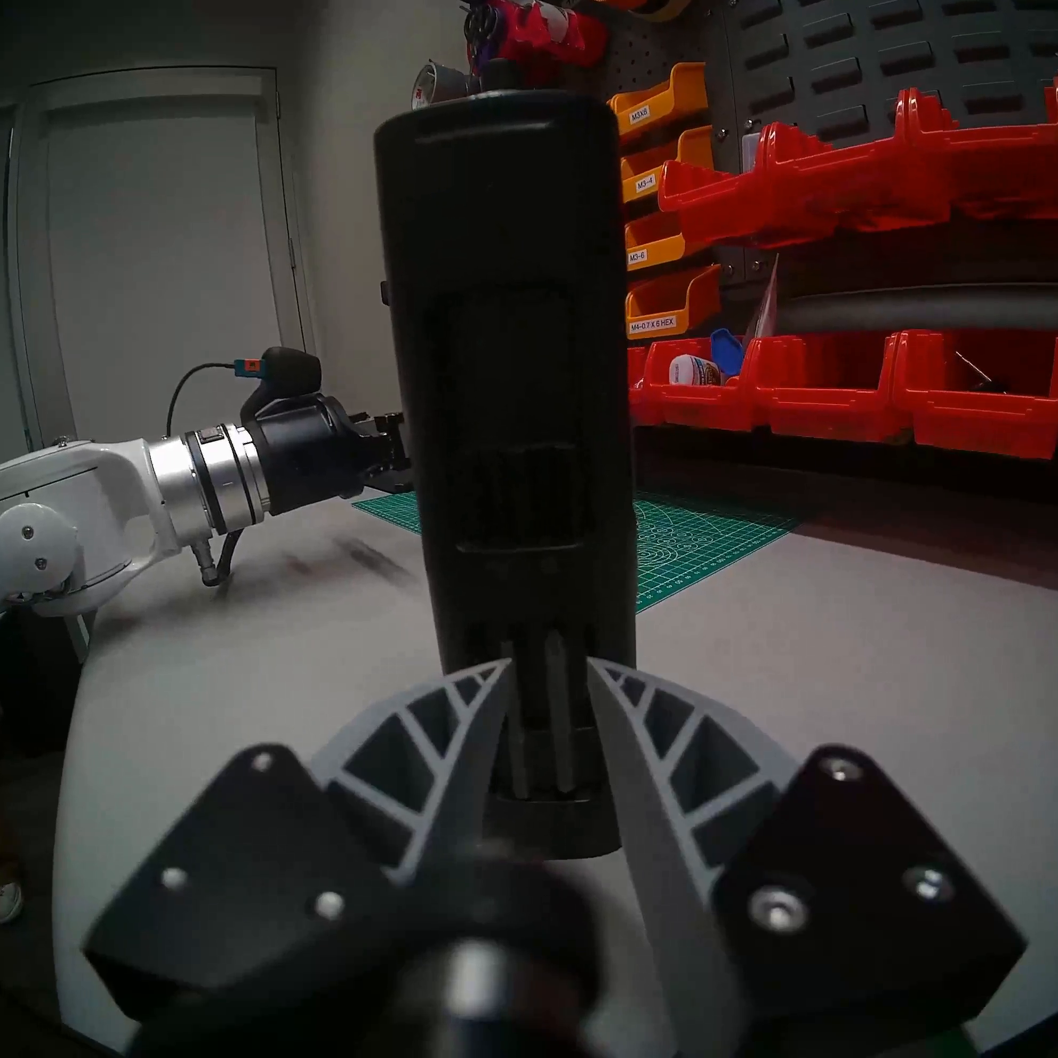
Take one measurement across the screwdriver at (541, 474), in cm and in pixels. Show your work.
Real span ≈ 5.0 cm
Endpoints: (414, 483), (633, 469)
Span in pixels = √((633 − 414)² + (483 − 469)²) = 219 px
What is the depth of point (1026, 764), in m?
0.154
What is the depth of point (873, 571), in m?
0.331
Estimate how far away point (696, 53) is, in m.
0.502
